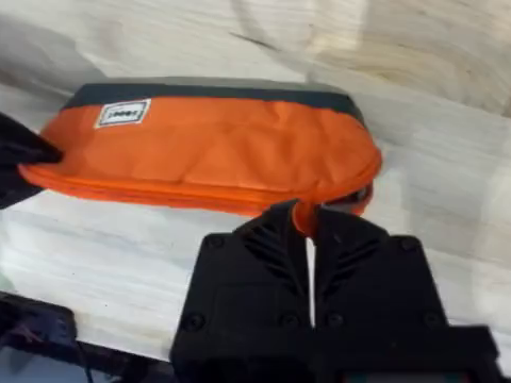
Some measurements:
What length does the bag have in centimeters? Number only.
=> 22.7
